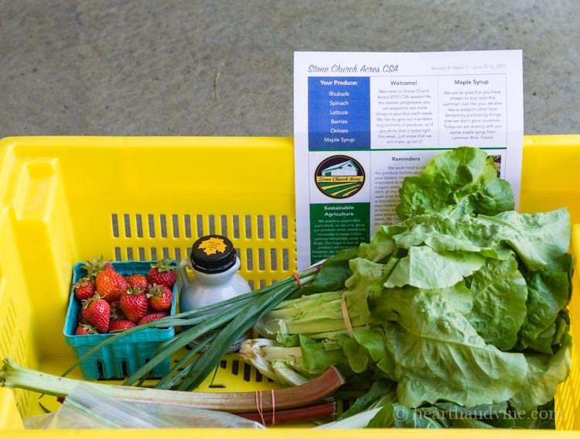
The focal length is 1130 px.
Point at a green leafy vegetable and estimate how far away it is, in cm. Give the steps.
Pixel: (445, 307)
Edge pixels: (299, 372), (568, 233)
Apparent span = sqrt((568 - 299)^2 + (372 - 233)^2) = 303 px
True span ≈ 23.7 cm
Distance = focal length * true span / apparent span = 1130 * 23.7 / 303 = 88.4 cm
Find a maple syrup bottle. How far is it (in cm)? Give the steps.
Pixel: (211, 276)
Edge pixels: (211, 234), (228, 351)
Apparent span = sqrt((228 - 211)^2 + (351 - 234)^2) = 118 px
True span ≈ 10.1 cm
Distance = focal length * true span / apparent span = 1130 * 10.1 / 118 = 96.7 cm
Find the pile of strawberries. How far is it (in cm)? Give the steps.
Pixel: (122, 296)
Edge pixels: (82, 306), (176, 279)
Apparent span = sqrt((176 - 82)^2 + (306 - 279)^2) = 98 px
True span ≈ 8.6 cm
Distance = focal length * true span / apparent span = 1130 * 8.6 / 98 = 99.2 cm
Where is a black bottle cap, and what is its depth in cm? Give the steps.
Pixel: (213, 254)
Edge pixels: (190, 256), (235, 252)
Apparent span = sqrt((235 - 190)^2 + (256 - 252)^2) = 45 px
True span ≈ 3.8 cm
Distance = focal length * true span / apparent span = 1130 * 3.8 / 45 = 95.4 cm
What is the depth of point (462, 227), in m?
0.886
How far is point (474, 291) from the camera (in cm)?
87.1
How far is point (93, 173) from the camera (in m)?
0.998
